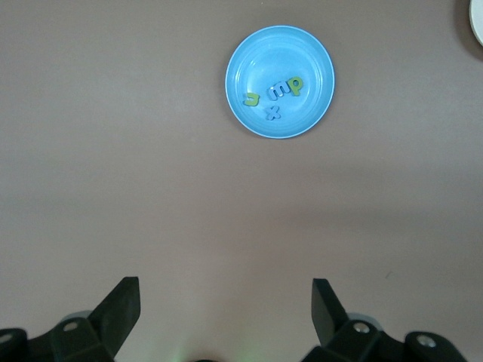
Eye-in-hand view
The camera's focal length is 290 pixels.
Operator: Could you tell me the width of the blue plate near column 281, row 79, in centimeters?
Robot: 19.9 cm
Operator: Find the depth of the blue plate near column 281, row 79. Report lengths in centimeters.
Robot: 55.1 cm
